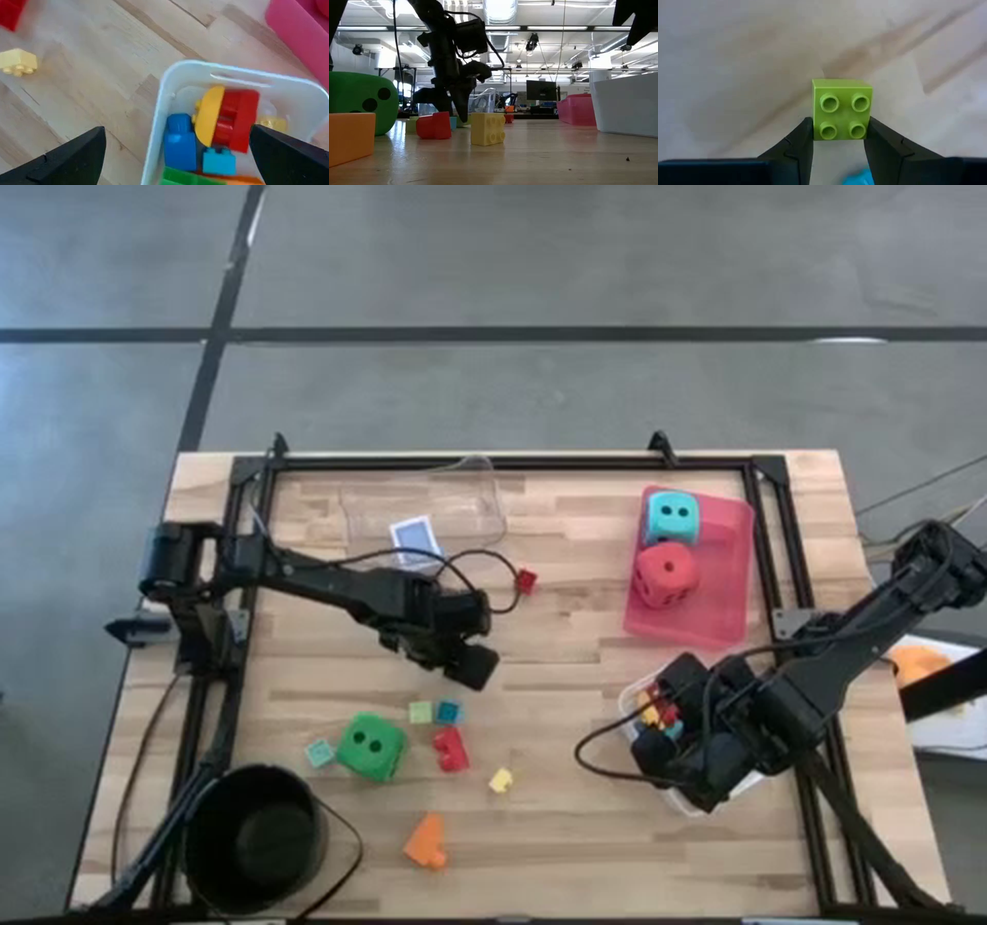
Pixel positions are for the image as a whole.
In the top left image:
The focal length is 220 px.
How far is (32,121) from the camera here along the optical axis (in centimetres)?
27.4

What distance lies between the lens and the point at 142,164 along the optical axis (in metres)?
0.255

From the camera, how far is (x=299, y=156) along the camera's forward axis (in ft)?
0.240

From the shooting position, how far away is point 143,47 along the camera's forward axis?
0.274 metres

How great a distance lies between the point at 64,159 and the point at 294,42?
254 mm

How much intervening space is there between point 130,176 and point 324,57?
0.242 m

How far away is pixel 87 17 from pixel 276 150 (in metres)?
0.277

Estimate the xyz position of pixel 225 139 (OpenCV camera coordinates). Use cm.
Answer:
(6.2, 4.7, 21.8)

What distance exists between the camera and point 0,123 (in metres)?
0.278

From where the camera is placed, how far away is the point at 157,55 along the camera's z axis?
0.271 meters

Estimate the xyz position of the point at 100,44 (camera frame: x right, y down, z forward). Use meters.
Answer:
(-0.082, -0.061, 0.279)

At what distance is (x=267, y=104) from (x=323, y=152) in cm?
18.8

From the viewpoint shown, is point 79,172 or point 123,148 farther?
point 123,148

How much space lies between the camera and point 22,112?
0.277 metres

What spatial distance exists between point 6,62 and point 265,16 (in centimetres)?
31.4

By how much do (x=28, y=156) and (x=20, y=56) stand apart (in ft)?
0.413

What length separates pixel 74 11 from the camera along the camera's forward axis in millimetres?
289

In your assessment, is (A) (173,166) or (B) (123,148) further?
(B) (123,148)

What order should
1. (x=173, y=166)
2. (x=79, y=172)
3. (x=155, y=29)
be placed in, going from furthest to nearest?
(x=155, y=29) > (x=173, y=166) > (x=79, y=172)

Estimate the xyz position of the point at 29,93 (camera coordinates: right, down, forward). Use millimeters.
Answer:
(-177, 1, 280)

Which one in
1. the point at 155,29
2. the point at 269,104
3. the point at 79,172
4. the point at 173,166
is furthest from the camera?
the point at 155,29

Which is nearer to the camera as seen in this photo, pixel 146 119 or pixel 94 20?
pixel 146 119

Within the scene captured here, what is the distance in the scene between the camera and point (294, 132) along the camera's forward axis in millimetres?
222
